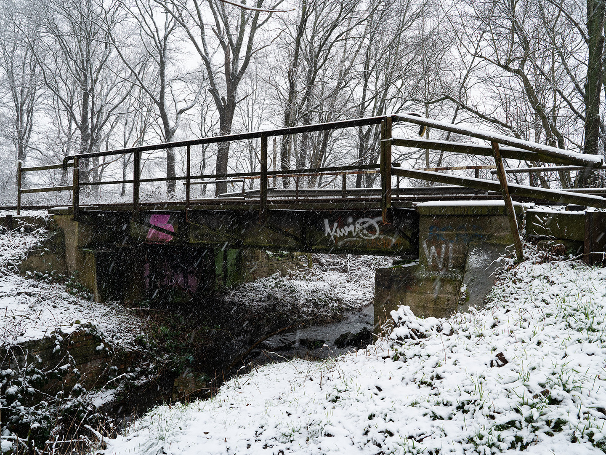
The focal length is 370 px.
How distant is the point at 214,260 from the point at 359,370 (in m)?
9.96

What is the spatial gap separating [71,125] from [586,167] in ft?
96.5

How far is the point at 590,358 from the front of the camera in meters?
2.76

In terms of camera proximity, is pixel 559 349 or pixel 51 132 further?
pixel 51 132

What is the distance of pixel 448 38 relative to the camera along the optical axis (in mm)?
15227

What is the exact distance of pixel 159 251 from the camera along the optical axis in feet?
39.2

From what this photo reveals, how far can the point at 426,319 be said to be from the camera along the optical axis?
415 cm

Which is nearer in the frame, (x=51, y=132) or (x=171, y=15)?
(x=171, y=15)

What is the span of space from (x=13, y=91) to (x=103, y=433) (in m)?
27.1

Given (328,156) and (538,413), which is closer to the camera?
(538,413)

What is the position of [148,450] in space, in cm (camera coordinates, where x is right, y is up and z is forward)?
(-143, -206, 346)

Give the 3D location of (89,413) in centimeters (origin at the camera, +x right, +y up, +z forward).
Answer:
(-371, -323, 651)

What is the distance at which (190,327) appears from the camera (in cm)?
1032

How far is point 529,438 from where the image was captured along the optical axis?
235cm

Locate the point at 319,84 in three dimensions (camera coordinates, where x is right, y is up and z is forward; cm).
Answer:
(76, 662, 1739)

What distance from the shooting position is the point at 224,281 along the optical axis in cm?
1353

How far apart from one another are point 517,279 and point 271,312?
347 inches

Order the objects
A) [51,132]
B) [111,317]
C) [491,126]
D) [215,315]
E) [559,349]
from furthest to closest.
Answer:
[51,132] → [491,126] → [215,315] → [111,317] → [559,349]

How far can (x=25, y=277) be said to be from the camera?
9.40 meters

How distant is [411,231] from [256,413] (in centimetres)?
381

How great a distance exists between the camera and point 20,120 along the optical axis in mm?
24406

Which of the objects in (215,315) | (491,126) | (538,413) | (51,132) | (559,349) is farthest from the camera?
(51,132)

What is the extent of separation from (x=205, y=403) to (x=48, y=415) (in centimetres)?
312
